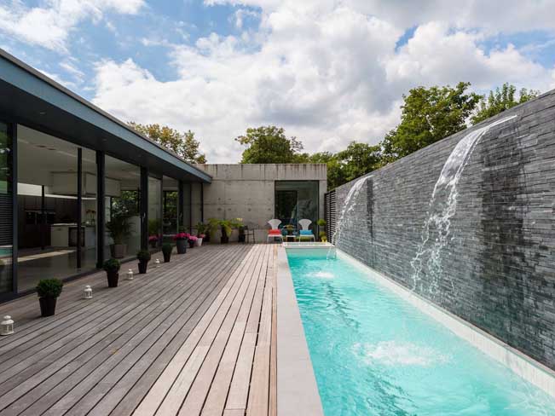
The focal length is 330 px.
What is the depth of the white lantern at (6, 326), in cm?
291.0
